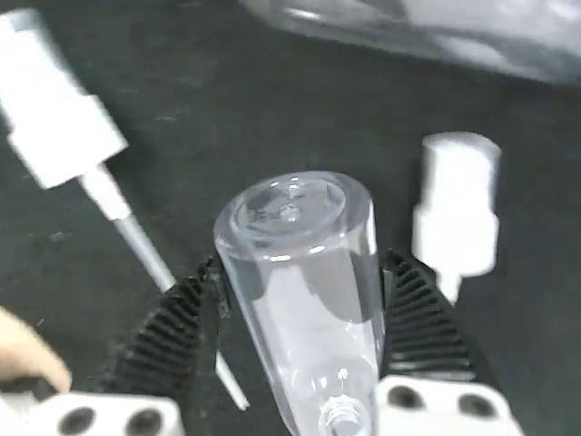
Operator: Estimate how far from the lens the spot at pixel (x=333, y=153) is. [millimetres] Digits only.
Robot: 130
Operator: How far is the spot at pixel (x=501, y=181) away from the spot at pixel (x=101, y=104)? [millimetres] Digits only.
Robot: 131
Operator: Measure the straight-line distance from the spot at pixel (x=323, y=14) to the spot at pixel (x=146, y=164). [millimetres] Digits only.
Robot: 68
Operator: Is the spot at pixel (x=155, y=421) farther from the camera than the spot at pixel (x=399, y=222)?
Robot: No.
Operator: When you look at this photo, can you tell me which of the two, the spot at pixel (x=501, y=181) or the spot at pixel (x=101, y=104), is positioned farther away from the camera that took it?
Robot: spot at pixel (x=501, y=181)
